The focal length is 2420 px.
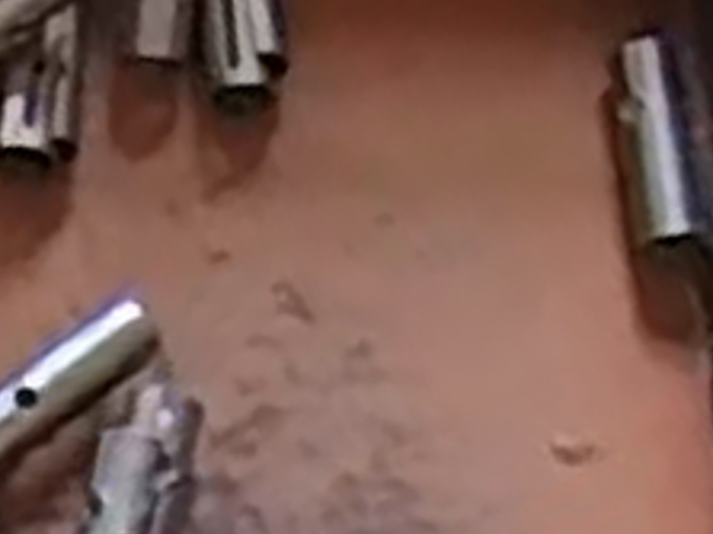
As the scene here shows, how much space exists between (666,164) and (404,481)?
7.0cm

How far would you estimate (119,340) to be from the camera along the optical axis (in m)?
0.380

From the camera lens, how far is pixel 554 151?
0.415 metres

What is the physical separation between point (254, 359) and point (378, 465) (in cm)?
2.7

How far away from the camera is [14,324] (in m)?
0.390

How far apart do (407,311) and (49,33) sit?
0.075m

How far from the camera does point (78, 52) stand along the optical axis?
0.408 m

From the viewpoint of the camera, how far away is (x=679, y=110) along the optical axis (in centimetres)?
41.1

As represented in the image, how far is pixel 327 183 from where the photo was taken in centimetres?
40.7

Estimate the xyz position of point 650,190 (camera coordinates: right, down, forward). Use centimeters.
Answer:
(4.9, -1.3, 40.8)

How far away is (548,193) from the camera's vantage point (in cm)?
41.1

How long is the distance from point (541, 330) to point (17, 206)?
0.089 meters

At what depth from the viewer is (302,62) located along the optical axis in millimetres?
415

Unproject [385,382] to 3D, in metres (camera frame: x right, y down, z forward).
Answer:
(0.005, 0.019, 0.396)

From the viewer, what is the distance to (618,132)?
0.414 meters

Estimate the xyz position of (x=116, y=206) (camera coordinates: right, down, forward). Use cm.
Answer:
(-4.0, -1.0, 40.2)
